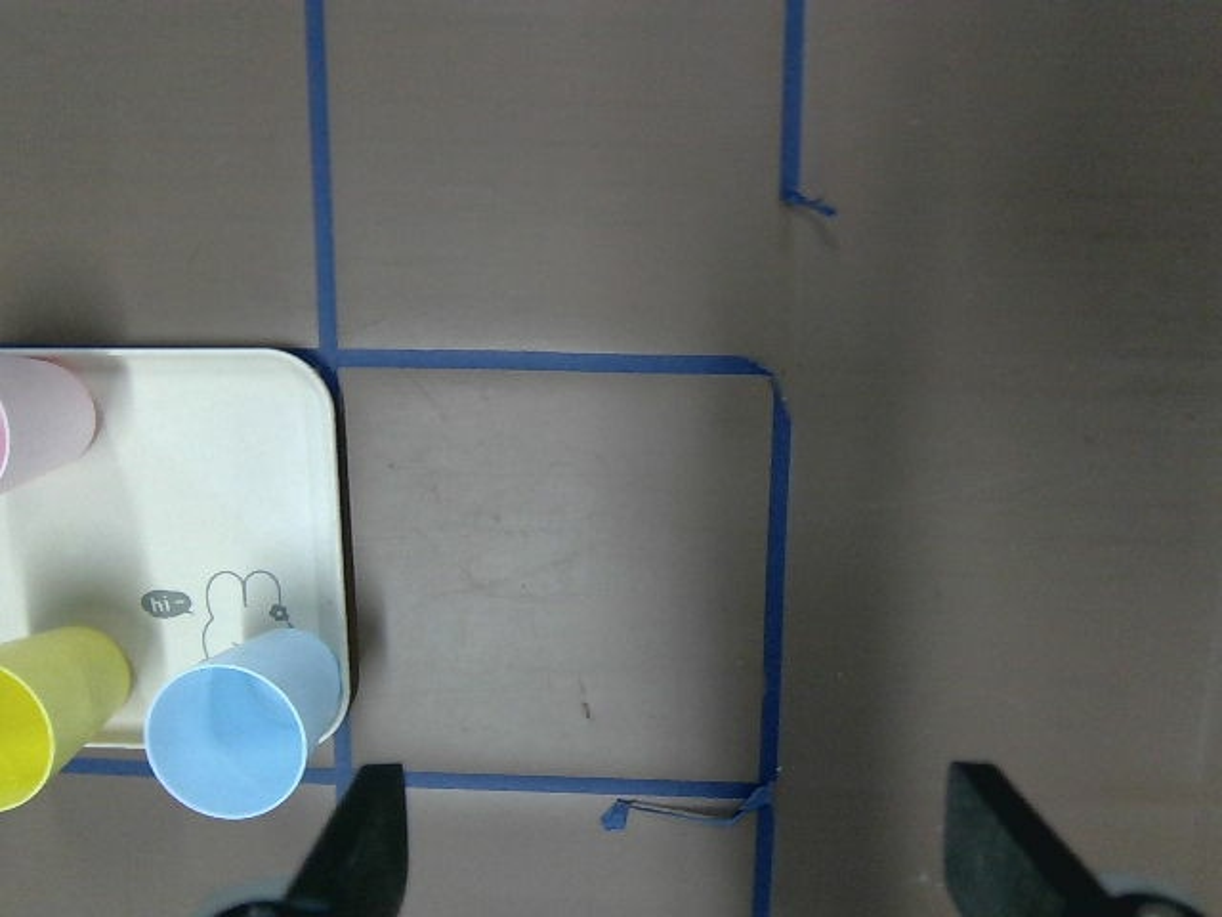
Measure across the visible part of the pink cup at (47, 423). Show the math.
Actual span ≈ 5.7 cm
Edge pixels: (47, 362), (47, 470)
Apparent span = 470 − 362 = 108 px
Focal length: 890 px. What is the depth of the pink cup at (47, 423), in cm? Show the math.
Depth = focal length × actual span / apparent span = 890 × 5.7 / 108 = 47.0 cm
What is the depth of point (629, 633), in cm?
48.7
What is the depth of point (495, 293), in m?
0.461
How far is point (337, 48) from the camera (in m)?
0.445
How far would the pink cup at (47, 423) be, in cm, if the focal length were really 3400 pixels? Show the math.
Depth = focal length × actual span / apparent span = 3400 × 5.7 / 108 = 179.4 cm
